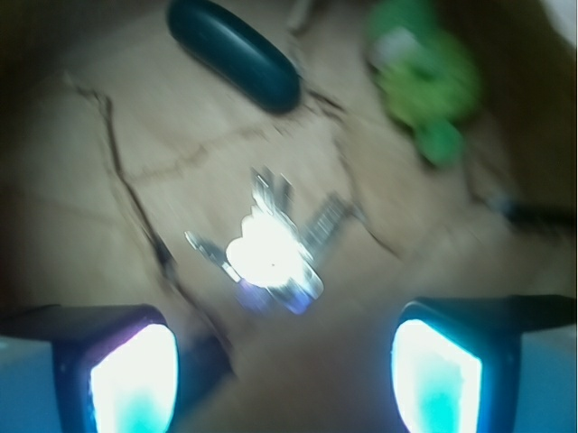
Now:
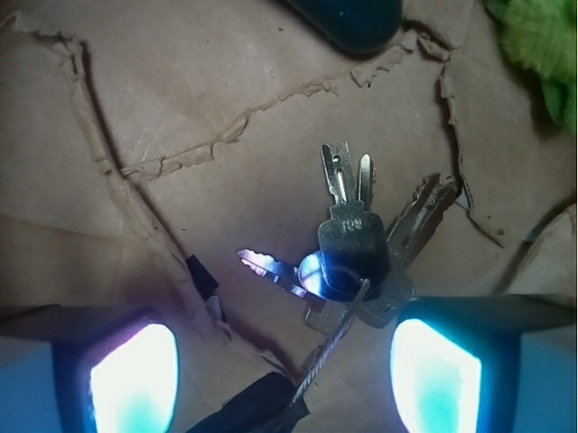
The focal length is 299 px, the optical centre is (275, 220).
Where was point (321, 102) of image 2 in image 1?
[253, 141]
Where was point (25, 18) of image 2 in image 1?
[70, 75]
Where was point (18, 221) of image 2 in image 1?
[48, 199]
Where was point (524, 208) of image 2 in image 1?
[412, 224]
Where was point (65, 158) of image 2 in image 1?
[85, 163]
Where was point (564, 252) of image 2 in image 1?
[443, 256]
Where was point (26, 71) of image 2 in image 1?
[70, 109]
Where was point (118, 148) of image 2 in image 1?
[119, 160]
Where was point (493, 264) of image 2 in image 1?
[389, 267]
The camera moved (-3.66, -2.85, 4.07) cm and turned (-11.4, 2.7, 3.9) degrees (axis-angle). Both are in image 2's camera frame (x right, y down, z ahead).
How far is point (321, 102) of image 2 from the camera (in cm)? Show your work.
Same point in image 1: (253, 141)
Lens distortion: small
Corrected for the turn = (253, 141) rotated by (11.4, -2.7, -3.9) degrees = (229, 75)
Shift in x = 229 - 321 = -92 px
Pixels from centre = 229 - 275 = -46 px
Depth = (focal length * move right - pixels from centre * move ahead) / shift = (299 * (-3.66) - (-46) * 4.07) / (-92) = (-1094.34 - (-187.22)) / (-92) = -907.12 / (-92) = 9.9 cm
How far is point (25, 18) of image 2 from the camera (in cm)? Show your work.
Same point in image 1: (70, 75)
Lens distortion: too large to triangulate
Depth by eye ≈ 7.6 cm
